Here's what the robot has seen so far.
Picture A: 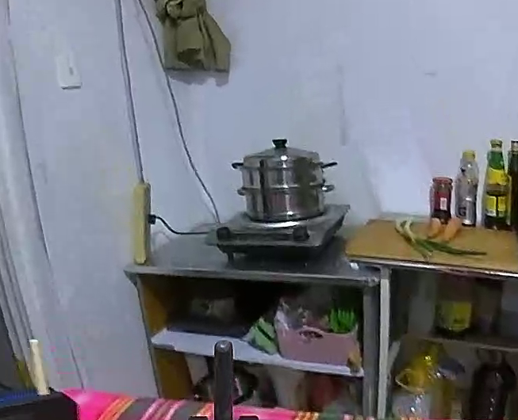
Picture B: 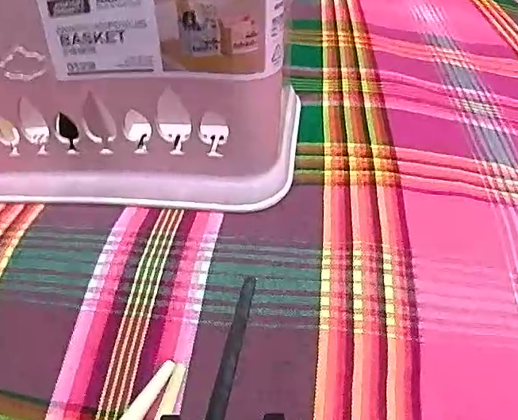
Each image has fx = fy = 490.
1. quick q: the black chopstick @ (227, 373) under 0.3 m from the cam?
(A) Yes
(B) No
A
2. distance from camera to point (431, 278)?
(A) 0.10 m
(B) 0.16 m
B
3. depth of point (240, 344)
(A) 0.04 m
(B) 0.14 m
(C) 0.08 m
B
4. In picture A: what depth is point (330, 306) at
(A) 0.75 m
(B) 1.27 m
B
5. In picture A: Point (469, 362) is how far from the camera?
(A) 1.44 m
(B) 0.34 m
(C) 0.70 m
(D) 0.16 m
A
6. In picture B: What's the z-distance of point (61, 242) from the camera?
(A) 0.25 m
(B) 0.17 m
B
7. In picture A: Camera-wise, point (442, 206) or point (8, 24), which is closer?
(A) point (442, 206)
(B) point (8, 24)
B
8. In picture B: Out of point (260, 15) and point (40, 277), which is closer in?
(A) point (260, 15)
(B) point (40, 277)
A
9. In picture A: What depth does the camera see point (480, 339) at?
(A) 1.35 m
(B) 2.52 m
A
